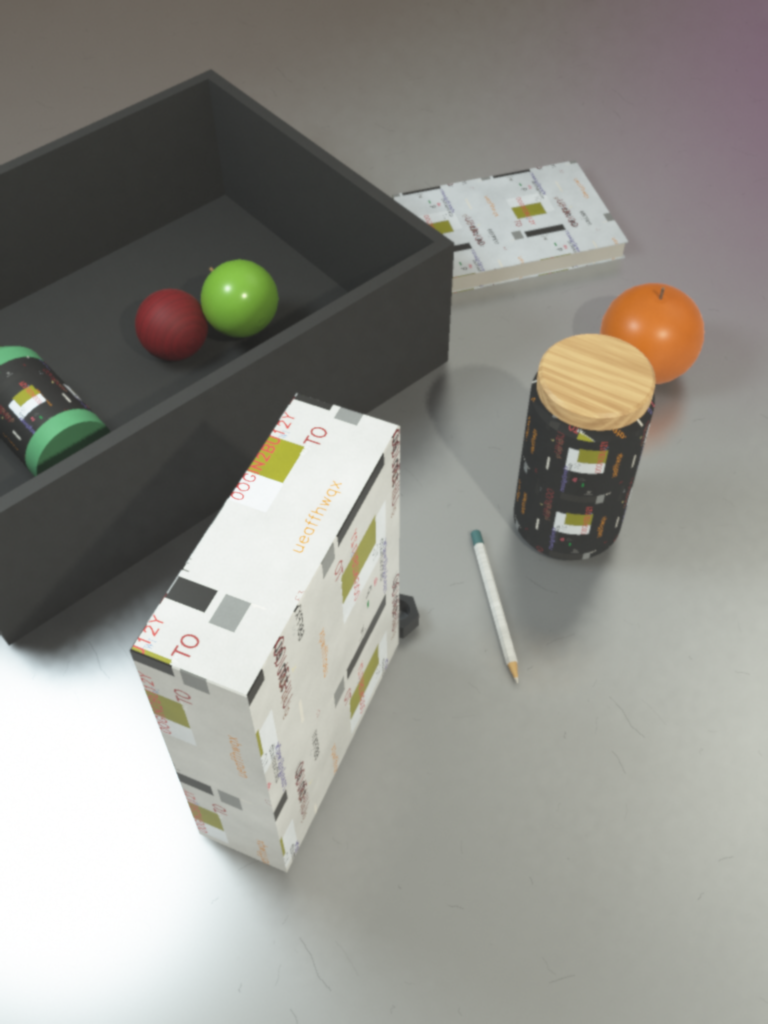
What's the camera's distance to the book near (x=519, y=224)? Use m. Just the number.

0.969

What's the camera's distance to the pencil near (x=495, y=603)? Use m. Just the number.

0.748

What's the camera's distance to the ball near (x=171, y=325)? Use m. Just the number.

0.850

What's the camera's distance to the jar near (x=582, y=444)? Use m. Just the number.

0.673

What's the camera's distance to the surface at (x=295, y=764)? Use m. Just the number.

0.584

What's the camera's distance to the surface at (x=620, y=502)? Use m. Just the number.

0.733

